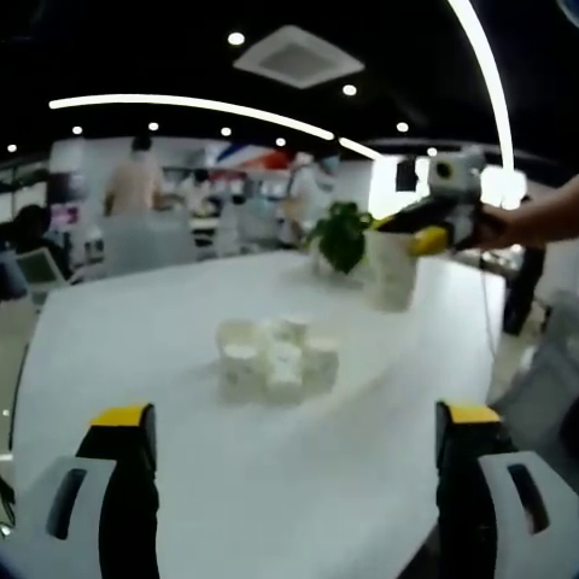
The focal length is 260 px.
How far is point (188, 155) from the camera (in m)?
4.352
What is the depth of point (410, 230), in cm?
31.0
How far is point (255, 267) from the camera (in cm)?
113.9
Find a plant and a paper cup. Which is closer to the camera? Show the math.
Plant: pixel (339, 232), depth ~ 85.4 cm
Paper cup: pixel (390, 284), depth ~ 25.8 cm
Comparison: 25.8 < 85.4
Closer to the camera: paper cup
